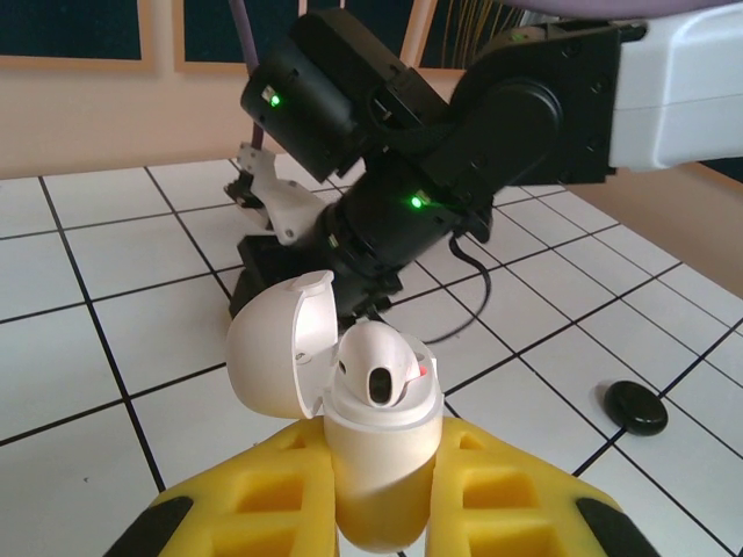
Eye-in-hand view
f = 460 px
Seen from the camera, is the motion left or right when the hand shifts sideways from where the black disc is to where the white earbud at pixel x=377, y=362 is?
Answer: left
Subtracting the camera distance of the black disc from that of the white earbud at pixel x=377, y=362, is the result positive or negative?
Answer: negative
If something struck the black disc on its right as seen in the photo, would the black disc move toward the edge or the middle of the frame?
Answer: the middle
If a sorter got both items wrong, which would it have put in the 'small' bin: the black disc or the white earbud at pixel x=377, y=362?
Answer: the black disc
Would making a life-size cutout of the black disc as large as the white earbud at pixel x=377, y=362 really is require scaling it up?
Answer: no
